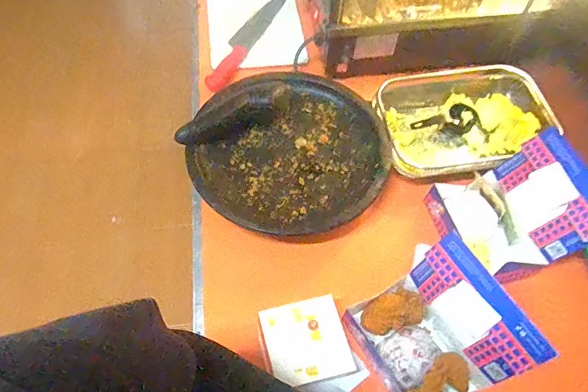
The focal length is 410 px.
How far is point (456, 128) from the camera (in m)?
0.737
